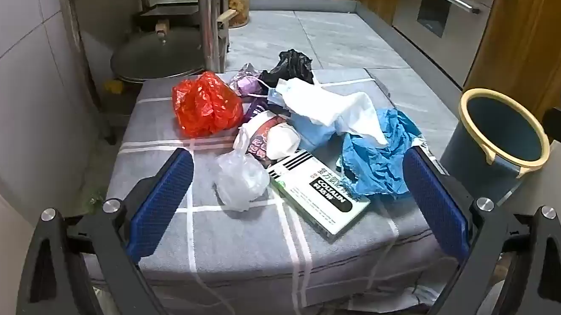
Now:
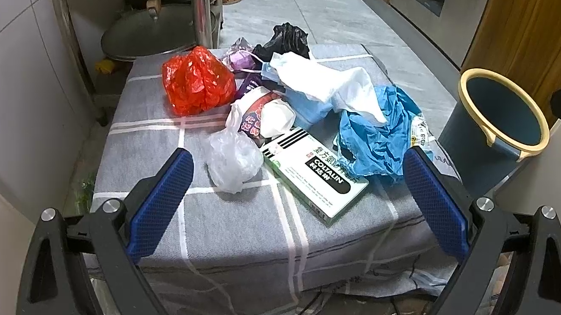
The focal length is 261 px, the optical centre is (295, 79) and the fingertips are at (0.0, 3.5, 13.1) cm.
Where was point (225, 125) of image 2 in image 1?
[233, 147]
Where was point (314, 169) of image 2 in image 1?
[318, 189]
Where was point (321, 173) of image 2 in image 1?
[324, 193]
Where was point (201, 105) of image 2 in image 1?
[210, 128]
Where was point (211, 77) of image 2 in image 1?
[220, 101]
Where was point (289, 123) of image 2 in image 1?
[294, 146]
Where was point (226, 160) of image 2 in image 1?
[233, 180]
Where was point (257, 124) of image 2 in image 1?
[263, 147]
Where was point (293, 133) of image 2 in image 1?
[298, 155]
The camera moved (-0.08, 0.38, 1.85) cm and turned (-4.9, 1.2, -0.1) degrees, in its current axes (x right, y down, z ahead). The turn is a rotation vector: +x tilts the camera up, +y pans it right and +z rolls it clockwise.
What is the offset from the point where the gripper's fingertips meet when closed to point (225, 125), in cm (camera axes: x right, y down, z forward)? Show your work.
In image 1: (233, 147)
Lens distortion: small
With the camera's turn undone = (233, 147) rotated by (4.9, -1.2, 0.1) degrees = (228, 124)
Disparity in x = 228 - 225 = 3 px, too small to triangulate
Depth by eye: about 35.1 cm
Right of the camera: about -9.8 cm
Down from the camera: about 6.5 cm
Offset = (right, down, depth) - fingertips = (-9.8, 6.5, 35.1) - (0.0, 3.5, 13.1) = (-9.8, 3.0, 22.0) cm
Is that point where the fingertips would close? no
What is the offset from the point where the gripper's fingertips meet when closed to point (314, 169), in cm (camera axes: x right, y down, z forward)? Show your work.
In image 1: (318, 189)
Lens distortion: small
With the camera's turn undone = (318, 189) rotated by (4.9, -1.2, 0.1) degrees = (312, 163)
Disparity in y = 163 - 169 = -6 px, too small to triangulate
Depth by eye: about 30.2 cm
Right of the camera: about 2.3 cm
Down from the camera: about 10.9 cm
Offset = (right, down, depth) - fingertips = (2.3, 10.9, 30.2) - (0.0, 3.5, 13.1) = (2.3, 7.4, 17.1) cm
Is that point where the fingertips would close? no
